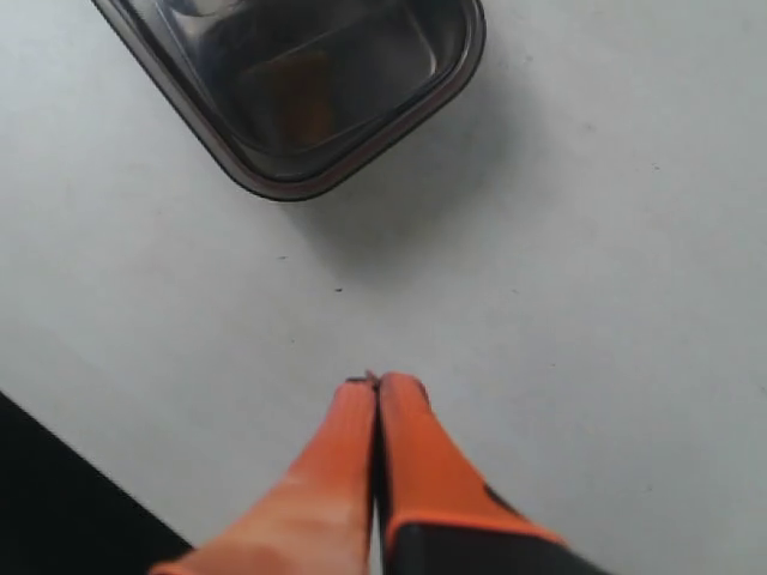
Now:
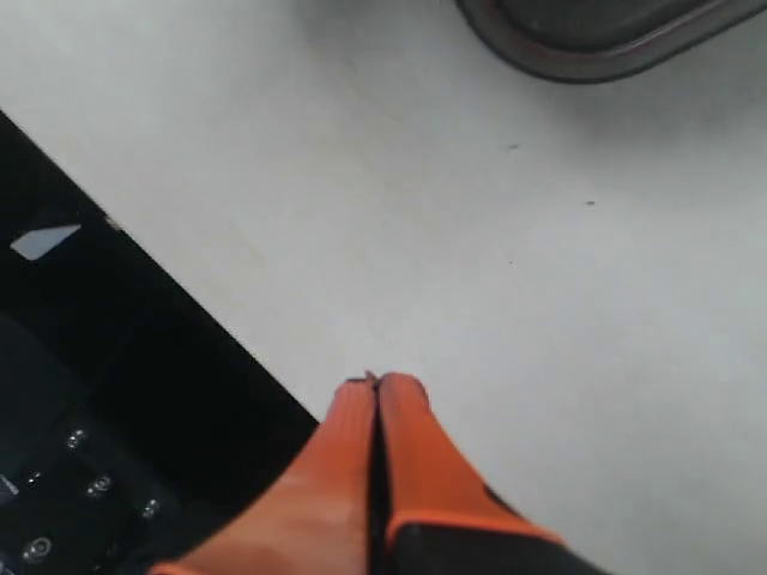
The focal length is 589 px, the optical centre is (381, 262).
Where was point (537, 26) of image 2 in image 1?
[264, 172]
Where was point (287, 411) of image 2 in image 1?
[115, 504]
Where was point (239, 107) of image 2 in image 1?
[67, 251]
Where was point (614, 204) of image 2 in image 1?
[349, 286]
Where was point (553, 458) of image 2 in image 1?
hidden
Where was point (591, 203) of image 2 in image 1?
[339, 290]
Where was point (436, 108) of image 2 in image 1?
[219, 236]
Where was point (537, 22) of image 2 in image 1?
[264, 170]
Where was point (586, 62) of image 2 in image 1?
[294, 189]
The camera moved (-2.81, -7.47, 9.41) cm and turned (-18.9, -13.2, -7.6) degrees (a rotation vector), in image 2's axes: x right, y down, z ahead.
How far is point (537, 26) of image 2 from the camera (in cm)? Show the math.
In image 1: (264, 172)
Lens distortion: small
Corrected for the turn = (264, 172) rotated by (18.9, 13.2, 7.6) degrees = (425, -50)
Parallax in x = 425 - 537 = -112 px
Pixels from centre = 425 - 381 = 44 px
Depth = (focal length * move right - pixels from centre * move ahead) / parallax = (589 * (-2.81) - 44 * 9.41) / (-112) = (-1655.09 - 414.04) / (-112) = -2069.13 / (-112) = 18.5 cm
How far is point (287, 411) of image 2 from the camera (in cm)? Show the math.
In image 1: (115, 504)
Lens distortion: small
Corrected for the turn = (115, 504) rotated by (18.9, 13.2, 7.6) degrees = (264, 265)
Parallax in y = 265 - 411 = -146 px
Pixels from centre = 265 - 262 = 3 px
Depth = (focal length * move down - pixels from centre * move ahead) / parallax = (589 * (-7.47) - 3 * 9.41) / (-146) = (-4399.83 - 28.23) / (-146) = -4428.06 / (-146) = 30.3 cm
